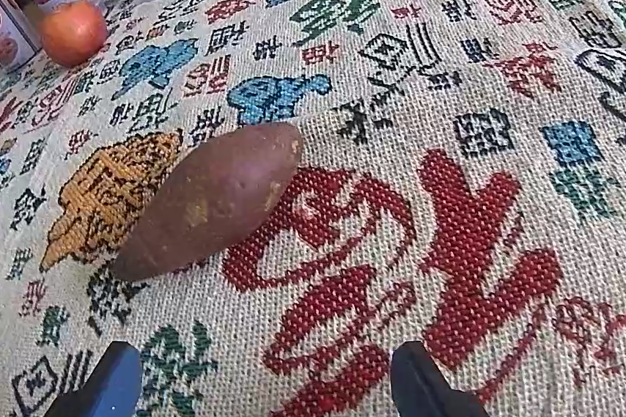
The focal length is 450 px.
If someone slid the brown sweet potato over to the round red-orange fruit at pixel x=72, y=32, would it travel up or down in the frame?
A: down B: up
B: up
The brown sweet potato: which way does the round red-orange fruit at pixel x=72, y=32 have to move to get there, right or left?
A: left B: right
B: right
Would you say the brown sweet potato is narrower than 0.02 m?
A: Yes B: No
B: No
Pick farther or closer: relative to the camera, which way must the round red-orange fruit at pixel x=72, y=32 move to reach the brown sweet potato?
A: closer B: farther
A: closer
